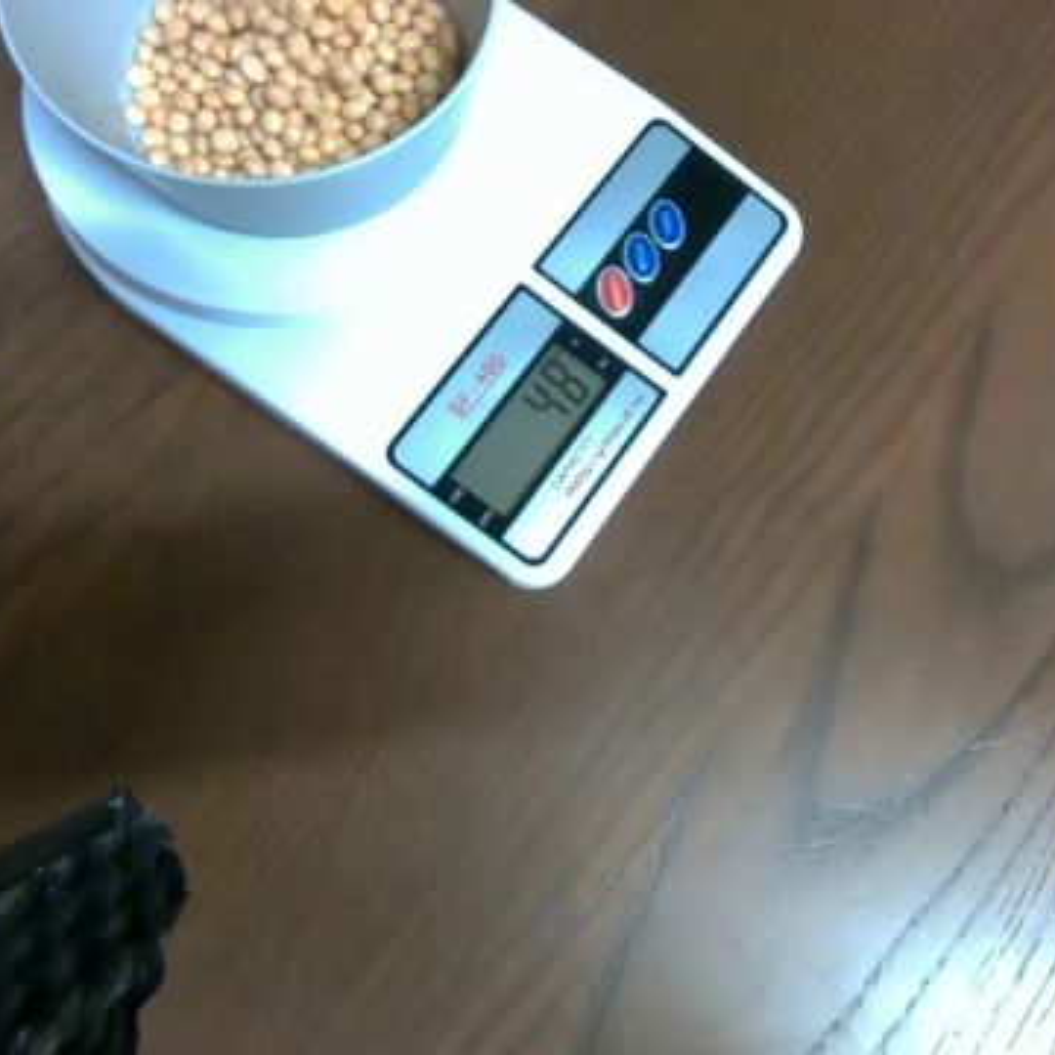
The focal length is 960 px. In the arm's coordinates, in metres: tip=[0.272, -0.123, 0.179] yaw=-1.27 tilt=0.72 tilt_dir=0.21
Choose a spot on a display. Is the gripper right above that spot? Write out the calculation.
Display: at (561, 391)
Going straight down, the gripper lands at: (572, 810)
Error right in the picture ≈ -0.008 m
Error up in the picture ≈ 0.120 m
Picture right, in the arm's axes = (cos(yaw), sin(yaw)) = (cos(-1.27), sin(-1.27)) = (0.296, -0.955)
Picture up, in the arm's axes = (-sin(yaw), cos(yaw)) = (0.955, 0.296)
Move = error right * picture right + error up * picture up = -0.008 * (0.296, -0.955) + 0.120 * (0.955, 0.296) = (0.112, 0.043) m
Goal = tip + move = (0.272, -0.123) + (0.112, 0.043) = (0.384, -0.080) m
Length of the move = sqrt(0.112^2 + 0.043^2) = 0.120 m
Lined up (within 0.02 m)? 0.120 >= 0.02, so no
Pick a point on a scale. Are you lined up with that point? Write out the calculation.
Scale: at (485, 338)
Going straight down, the gripper lands at: (572, 810)
Error right in the picture ≈ -0.031 m
Error up in the picture ≈ 0.133 m
Picture right, in the arm's axes = (cos(yaw), sin(yaw)) = (cos(-1.27), sin(-1.27)) = (0.296, -0.955)
Picture up, in the arm's axes = (-sin(yaw), cos(yaw)) = (0.955, 0.296)
Move = error right * picture right + error up * picture up = -0.031 * (0.296, -0.955) + 0.133 * (0.955, 0.296) = (0.118, 0.069) m
Goal = tip + move = (0.272, -0.123) + (0.118, 0.069) = (0.390, -0.054) m
Length of the move = sqrt(0.118^2 + 0.069^2) = 0.137 m
Lined up (within 0.02 m)? 0.137 >= 0.02, so no
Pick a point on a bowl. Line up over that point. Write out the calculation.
Bowl: at (235, 203)
Going straight down, the gripper lands at: (572, 810)
Error right in the picture ≈ -0.087 m
Error up in the picture ≈ 0.140 m
Picture right, in the arm's axes = (cos(yaw), sin(yaw)) = (cos(-1.27), sin(-1.27)) = (0.296, -0.955)
Picture up, in the arm's axes = (-sin(yaw), cos(yaw)) = (0.955, 0.296)
Move = error right * picture right + error up * picture up = -0.087 * (0.296, -0.955) + 0.140 * (0.955, 0.296) = (0.108, 0.125) m
Goal = tip + move = (0.272, -0.123) + (0.108, 0.125) = (0.380, 0.002) m
Length of the move = sqrt(0.108^2 + 0.125^2) = 0.165 m
Lined up before moving (within 0.02 m)? 0.165 >= 0.02, so no
